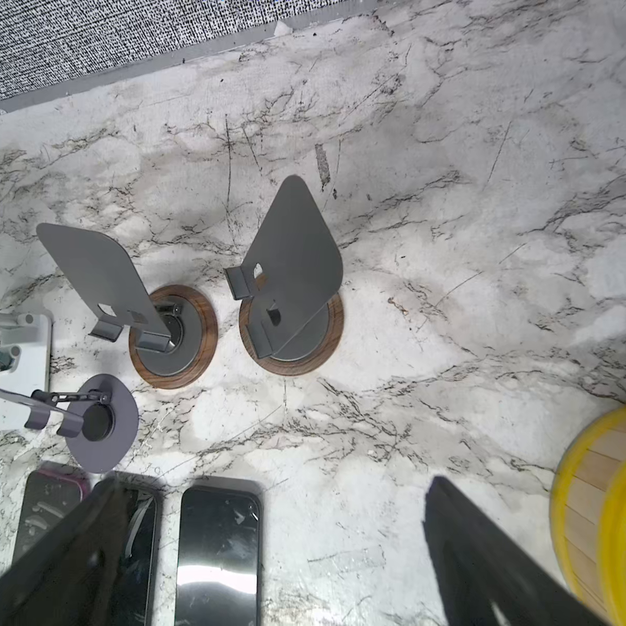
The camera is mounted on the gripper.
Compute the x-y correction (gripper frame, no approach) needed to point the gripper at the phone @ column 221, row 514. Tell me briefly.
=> Shift 4.5 centimeters to the left and 18.8 centimeters down.
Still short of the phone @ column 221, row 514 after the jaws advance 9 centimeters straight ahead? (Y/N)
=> Y
